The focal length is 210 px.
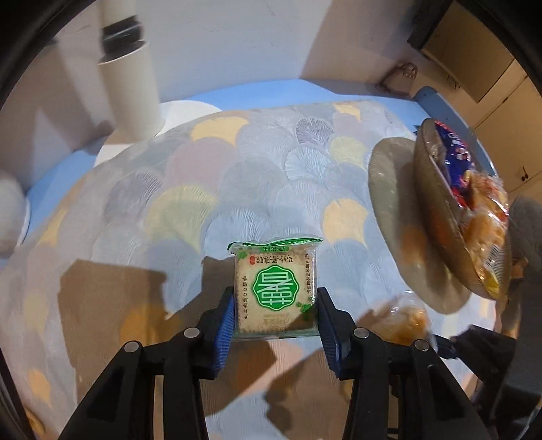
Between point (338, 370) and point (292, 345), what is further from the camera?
point (292, 345)

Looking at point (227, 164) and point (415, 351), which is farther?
point (227, 164)

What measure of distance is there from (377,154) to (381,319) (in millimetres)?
196

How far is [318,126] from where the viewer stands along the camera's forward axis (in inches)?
8.22

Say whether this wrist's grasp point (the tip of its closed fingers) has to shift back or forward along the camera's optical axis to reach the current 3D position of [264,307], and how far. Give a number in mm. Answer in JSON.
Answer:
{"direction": "back", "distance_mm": 28}

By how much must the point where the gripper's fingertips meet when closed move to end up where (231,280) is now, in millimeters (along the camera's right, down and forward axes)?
(-28, -3, 18)

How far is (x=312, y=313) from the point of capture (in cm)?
10.3

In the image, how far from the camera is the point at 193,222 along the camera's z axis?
148mm

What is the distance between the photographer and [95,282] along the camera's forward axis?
119 mm

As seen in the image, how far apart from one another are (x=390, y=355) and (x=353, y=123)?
0.265 meters

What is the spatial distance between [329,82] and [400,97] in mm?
234

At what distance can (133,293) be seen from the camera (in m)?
0.127

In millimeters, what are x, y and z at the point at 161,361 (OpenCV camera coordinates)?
(-44, 49, 64)

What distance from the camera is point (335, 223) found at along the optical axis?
183 mm

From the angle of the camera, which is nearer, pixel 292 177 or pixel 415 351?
pixel 415 351

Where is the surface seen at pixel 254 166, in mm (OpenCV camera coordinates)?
(-14, -60, 172)

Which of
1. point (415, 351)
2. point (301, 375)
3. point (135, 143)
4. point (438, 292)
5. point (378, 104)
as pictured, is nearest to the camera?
point (415, 351)

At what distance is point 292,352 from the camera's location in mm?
142

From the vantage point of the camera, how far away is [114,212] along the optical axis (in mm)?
131

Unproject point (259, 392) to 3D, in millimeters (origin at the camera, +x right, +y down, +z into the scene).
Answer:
(-8, 119, 127)

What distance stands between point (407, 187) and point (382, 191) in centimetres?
5.0

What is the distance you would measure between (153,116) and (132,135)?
1.08 inches

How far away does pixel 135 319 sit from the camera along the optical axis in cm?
12.3

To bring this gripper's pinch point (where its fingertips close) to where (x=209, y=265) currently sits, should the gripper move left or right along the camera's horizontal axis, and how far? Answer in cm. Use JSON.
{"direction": "left", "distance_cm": 4.4}

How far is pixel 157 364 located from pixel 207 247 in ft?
0.315

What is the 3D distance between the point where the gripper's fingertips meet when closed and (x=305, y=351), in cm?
6.3

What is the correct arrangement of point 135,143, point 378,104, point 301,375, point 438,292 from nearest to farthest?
1. point 301,375
2. point 135,143
3. point 438,292
4. point 378,104
